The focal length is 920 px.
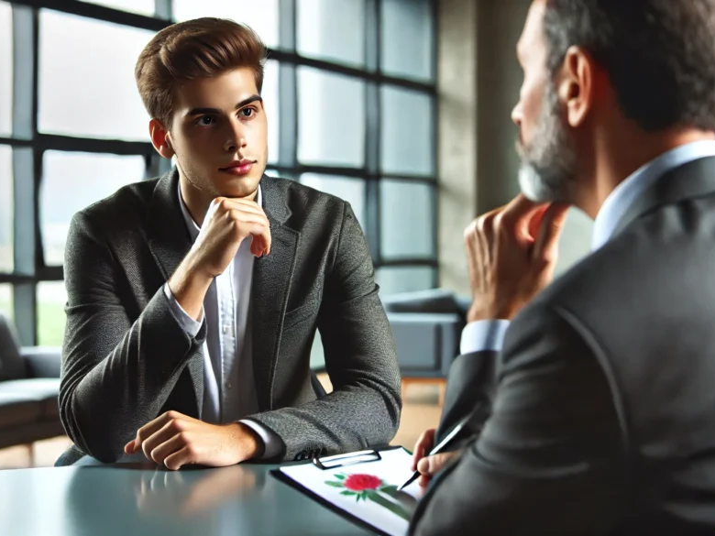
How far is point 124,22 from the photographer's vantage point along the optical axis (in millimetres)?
6381

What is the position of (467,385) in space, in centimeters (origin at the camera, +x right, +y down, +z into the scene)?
(13, 14, 105)

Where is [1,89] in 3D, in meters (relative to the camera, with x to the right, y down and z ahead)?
(-2.20, -1.10, 5.74)

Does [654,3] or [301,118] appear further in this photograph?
[301,118]

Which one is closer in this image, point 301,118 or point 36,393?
point 36,393

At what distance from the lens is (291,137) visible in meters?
7.88

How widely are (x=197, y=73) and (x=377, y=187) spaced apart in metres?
7.13

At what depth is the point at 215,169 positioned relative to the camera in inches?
73.1

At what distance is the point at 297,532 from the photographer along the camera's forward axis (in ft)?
3.80

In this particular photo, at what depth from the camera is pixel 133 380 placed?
1.67 m

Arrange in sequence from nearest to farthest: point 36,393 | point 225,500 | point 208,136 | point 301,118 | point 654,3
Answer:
point 654,3 → point 225,500 → point 208,136 → point 36,393 → point 301,118

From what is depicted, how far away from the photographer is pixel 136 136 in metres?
6.58

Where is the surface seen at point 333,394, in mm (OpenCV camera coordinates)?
(-46, 243, 1762)

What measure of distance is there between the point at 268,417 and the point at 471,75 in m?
8.43

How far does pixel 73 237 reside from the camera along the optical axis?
1.90 m

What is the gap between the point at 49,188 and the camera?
5.92 metres

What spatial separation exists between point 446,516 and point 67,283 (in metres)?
1.23

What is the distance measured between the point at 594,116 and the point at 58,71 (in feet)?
18.6

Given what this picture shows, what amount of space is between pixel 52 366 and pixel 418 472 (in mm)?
4498

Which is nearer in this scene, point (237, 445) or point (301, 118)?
point (237, 445)

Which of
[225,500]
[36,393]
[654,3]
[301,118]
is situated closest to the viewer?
[654,3]

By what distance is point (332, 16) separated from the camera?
27.8 feet

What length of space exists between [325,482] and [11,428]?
3771 millimetres
